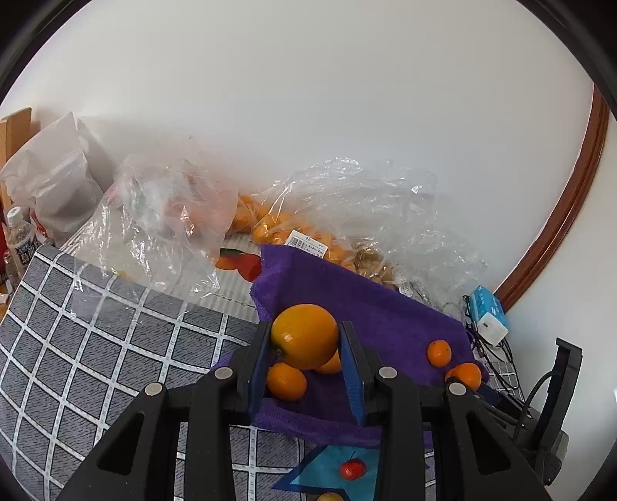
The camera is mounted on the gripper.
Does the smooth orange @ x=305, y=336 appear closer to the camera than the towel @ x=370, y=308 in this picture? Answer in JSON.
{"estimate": true}
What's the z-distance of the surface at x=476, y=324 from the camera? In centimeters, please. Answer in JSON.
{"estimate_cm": 41.7}
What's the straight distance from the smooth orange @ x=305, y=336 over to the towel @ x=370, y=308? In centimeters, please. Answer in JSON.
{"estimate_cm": 23.6}
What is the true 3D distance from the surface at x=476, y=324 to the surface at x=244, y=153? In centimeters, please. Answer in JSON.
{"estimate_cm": 57.9}
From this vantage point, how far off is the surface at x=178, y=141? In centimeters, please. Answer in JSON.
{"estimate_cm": 32.5}
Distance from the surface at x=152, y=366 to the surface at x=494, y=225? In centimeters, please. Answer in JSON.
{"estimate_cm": 65.9}
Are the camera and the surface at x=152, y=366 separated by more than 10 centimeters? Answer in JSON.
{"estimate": true}
